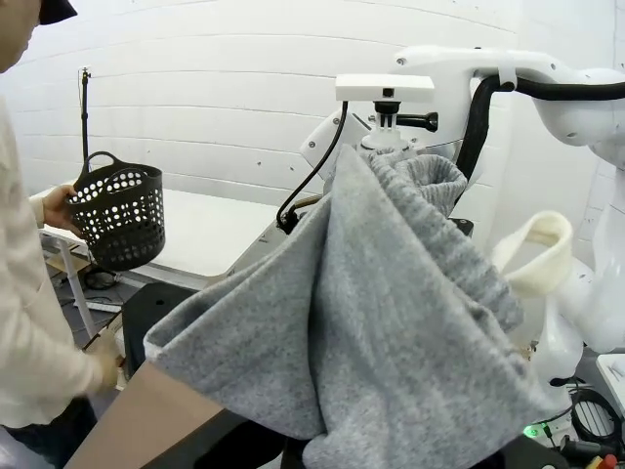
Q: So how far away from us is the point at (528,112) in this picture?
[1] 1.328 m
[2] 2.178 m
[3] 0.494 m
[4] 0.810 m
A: 1
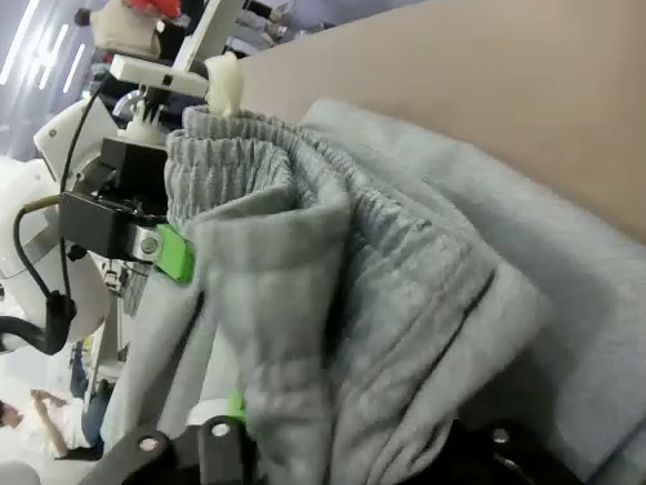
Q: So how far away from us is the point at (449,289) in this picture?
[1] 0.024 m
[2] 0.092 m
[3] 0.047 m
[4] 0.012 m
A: 2
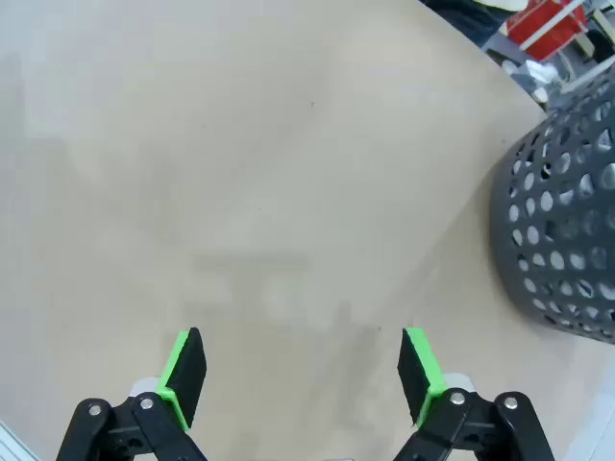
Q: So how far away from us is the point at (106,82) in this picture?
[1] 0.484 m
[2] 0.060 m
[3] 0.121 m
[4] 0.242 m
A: 4
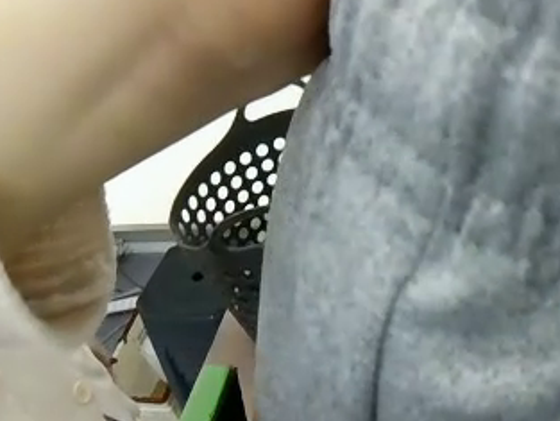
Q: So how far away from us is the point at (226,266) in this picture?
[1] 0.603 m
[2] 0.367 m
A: 1
